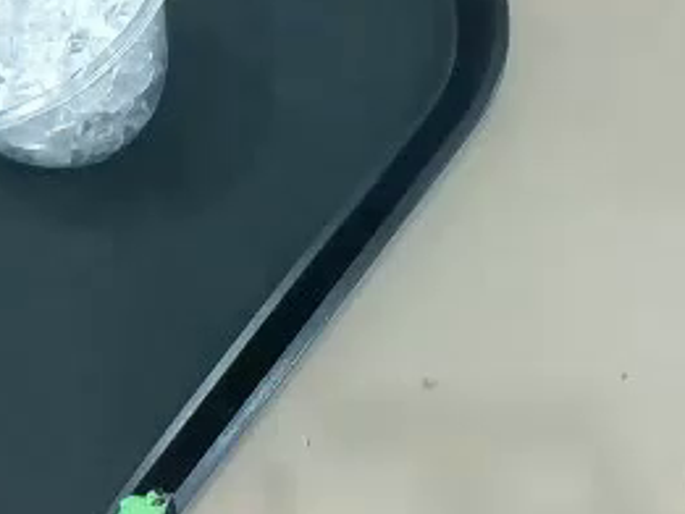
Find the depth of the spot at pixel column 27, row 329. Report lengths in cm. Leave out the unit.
27.0
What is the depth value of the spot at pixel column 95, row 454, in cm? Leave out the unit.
26.5
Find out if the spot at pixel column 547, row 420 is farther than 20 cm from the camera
yes
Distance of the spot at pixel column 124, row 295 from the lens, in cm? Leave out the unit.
27.0
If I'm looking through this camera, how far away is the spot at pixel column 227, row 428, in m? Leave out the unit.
0.264
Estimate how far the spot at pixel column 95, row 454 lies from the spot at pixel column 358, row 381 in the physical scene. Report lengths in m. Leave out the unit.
0.078
